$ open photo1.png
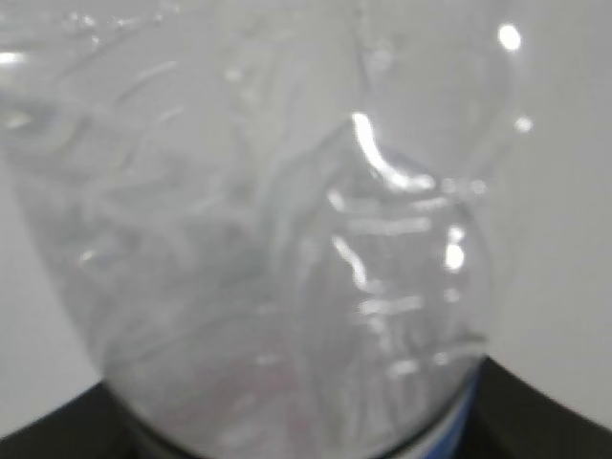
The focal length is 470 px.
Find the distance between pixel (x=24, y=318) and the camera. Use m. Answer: 0.238 meters
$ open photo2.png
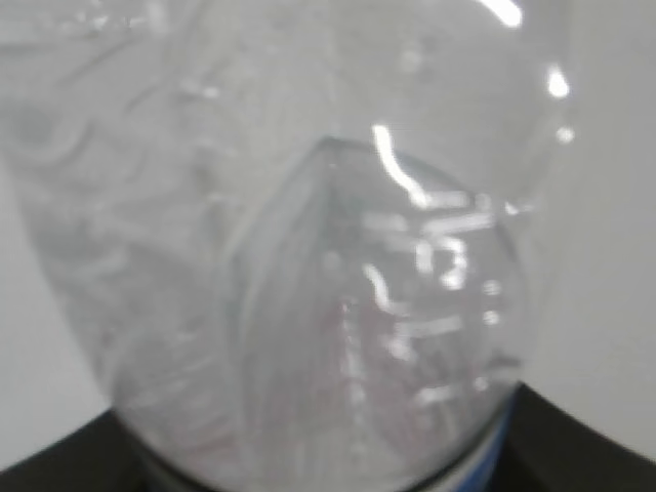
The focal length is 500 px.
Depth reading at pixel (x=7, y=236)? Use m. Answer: 0.221 meters
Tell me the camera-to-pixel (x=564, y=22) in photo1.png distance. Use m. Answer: 0.298 meters
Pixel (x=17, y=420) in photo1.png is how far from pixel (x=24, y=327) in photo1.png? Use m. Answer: 0.045 meters
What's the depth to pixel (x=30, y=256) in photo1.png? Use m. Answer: 0.240 meters
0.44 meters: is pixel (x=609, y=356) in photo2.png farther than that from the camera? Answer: no
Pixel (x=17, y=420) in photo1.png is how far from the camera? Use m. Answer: 0.233 meters
